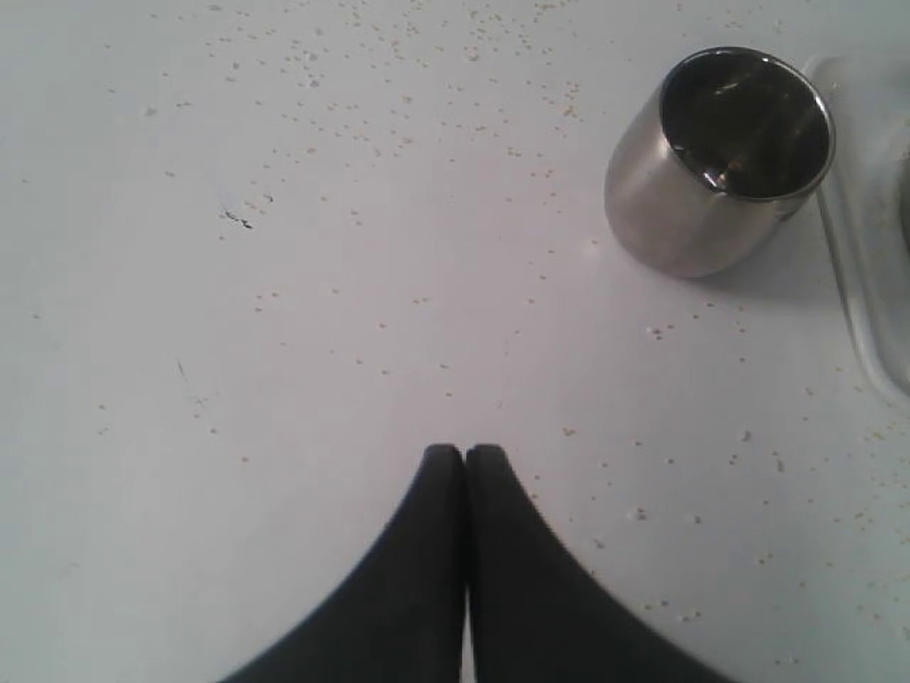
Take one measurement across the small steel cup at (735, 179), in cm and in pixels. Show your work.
Physical size ≈ 6.5 cm
Endpoints: (644, 108), (785, 218)
Size in the image = √((785 - 644)² + (218 - 108)²) = 179 px
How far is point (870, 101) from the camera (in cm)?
35.5
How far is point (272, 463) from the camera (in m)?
0.264
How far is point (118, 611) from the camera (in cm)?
24.1
